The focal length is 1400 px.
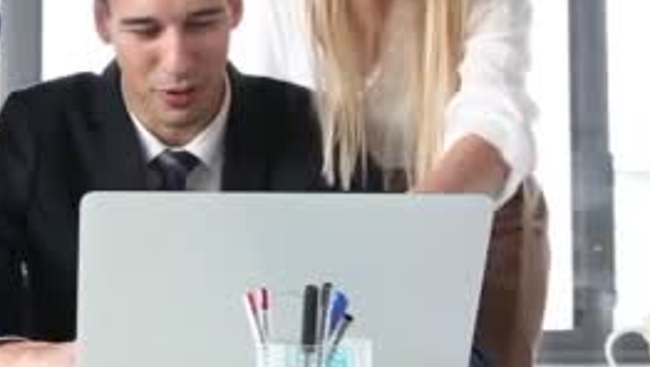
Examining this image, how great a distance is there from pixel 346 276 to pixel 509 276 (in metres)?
1.18

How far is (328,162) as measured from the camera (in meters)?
1.83

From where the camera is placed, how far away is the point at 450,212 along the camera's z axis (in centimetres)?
103

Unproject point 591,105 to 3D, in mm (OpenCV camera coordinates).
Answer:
(531, -158, 2889)

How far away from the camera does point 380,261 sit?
3.34ft

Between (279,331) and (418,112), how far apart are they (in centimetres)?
105

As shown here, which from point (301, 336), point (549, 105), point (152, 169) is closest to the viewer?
point (301, 336)

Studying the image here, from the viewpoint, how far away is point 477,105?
1869 millimetres

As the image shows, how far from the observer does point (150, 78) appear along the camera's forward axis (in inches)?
68.8

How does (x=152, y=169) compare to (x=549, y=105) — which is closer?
(x=152, y=169)

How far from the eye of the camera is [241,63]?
213cm

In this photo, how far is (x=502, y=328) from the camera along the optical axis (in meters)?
2.15

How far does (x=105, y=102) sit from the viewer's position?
1.72m

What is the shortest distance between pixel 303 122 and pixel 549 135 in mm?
1116

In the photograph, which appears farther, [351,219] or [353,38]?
[353,38]

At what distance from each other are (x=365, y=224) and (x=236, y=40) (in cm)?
110

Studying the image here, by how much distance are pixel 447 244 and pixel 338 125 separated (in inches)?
34.1

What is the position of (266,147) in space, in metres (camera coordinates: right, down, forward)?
(-0.08, -0.05, 1.82)

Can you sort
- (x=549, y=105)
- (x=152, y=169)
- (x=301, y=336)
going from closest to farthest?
(x=301, y=336) < (x=152, y=169) < (x=549, y=105)

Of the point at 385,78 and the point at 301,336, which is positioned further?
the point at 385,78

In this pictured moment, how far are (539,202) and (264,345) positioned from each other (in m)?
1.38

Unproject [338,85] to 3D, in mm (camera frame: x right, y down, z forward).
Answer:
(18, -134, 1931)

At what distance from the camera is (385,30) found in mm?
2017
